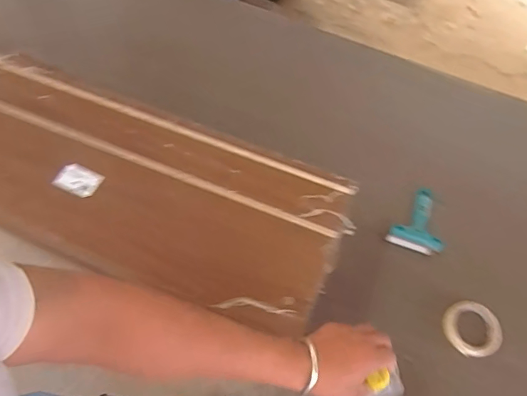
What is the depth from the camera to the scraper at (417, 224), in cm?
93.5
